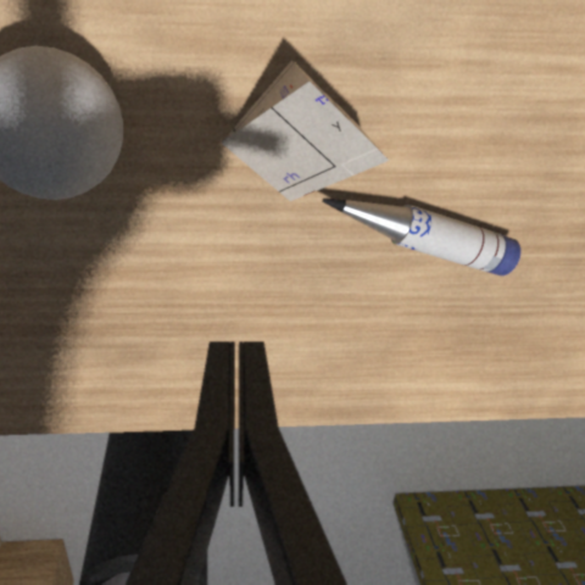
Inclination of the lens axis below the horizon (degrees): 57°
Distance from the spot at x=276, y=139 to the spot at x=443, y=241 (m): 0.091m
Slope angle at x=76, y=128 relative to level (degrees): 37°
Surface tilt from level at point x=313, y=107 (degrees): 44°
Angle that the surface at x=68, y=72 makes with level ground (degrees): 67°
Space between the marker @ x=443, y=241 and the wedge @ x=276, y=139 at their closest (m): 0.007m
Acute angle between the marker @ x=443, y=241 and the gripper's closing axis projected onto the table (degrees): 19°
